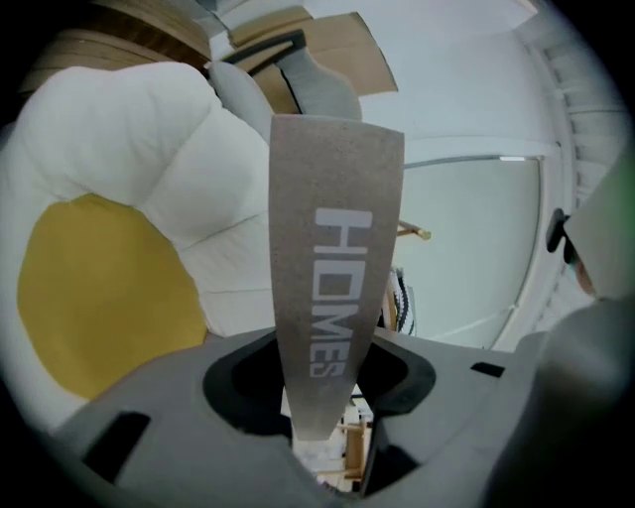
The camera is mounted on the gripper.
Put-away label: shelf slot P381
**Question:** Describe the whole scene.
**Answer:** A fisheye view shows a grey gripper in a bright indoor room, with a grey-brown item with white lettering between its black-tipped fingers. On the left is a large puffy white seat or cushion with a yellow center. Brown cardboard is visible near the top, with pale walls and a pale panel on the right.

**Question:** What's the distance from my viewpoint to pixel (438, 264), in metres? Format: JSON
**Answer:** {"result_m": 0.953}

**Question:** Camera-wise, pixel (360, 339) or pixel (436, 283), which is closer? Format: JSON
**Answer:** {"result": "pixel (360, 339)"}

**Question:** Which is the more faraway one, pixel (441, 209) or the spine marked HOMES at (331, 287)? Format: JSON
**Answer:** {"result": "pixel (441, 209)"}

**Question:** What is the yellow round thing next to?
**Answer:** It is next to the puffy white padding that curves around it.

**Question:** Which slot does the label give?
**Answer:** Shelf slot P381

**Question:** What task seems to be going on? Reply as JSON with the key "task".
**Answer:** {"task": "holding or moving an item with a gripper"}

